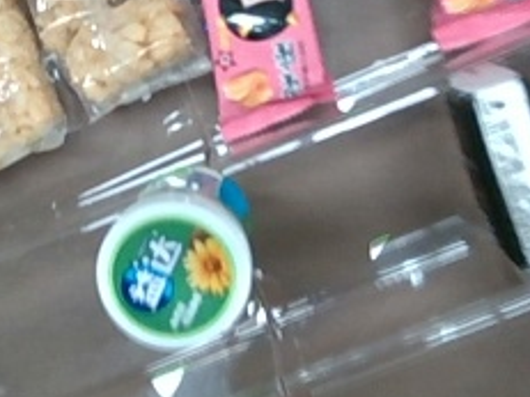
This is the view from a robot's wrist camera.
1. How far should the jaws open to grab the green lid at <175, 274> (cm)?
5.7 cm.
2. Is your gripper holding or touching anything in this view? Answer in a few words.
No, nothing that can be seen.
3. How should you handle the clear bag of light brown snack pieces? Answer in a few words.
Gently, without crushing the contents.
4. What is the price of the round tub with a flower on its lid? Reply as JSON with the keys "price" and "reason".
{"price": null, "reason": "can't tell from the photo"}
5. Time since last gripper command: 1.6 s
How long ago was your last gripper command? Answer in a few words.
1.6 s ago.
